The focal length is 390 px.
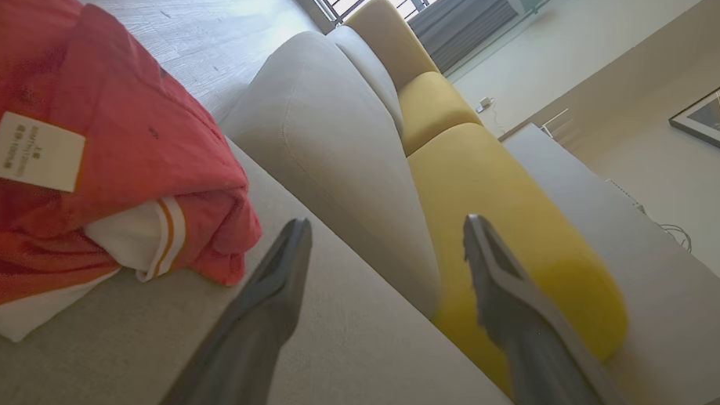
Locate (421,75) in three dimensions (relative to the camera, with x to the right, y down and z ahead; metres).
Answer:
(0.394, -0.815, 2.382)

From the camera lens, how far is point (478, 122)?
168.3 centimetres

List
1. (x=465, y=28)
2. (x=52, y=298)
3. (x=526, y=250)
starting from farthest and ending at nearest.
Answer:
(x=465, y=28) > (x=526, y=250) > (x=52, y=298)

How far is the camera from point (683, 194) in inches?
50.31

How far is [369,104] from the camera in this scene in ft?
4.278

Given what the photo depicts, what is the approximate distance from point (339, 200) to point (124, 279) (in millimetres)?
492

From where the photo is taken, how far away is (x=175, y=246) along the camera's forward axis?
0.781ft

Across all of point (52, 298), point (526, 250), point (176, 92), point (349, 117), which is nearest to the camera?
point (52, 298)

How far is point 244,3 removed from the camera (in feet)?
6.140

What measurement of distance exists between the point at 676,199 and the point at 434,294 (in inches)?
41.65

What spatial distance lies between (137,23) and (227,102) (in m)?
0.322

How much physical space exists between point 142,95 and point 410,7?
334.8cm

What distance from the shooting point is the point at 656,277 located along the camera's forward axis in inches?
36.32

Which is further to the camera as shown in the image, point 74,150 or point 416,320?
point 416,320

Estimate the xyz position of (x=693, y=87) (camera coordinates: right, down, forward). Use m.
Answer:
(1.505, -0.513, 1.566)

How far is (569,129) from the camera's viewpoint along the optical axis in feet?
5.929

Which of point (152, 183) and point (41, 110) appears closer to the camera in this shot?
point (41, 110)

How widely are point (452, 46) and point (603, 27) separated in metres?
1.357

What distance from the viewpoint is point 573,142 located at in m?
1.835

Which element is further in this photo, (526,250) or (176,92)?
(526,250)

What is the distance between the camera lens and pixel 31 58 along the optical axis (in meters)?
0.160

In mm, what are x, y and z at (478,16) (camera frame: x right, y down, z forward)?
(975, -1544, 2991)

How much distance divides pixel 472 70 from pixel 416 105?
3.373 feet
